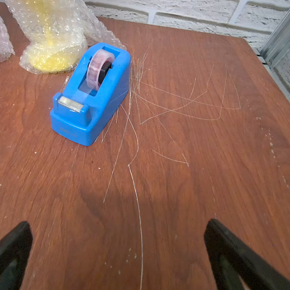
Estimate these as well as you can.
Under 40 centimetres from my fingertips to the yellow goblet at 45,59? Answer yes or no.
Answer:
yes
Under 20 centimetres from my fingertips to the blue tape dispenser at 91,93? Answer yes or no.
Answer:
yes
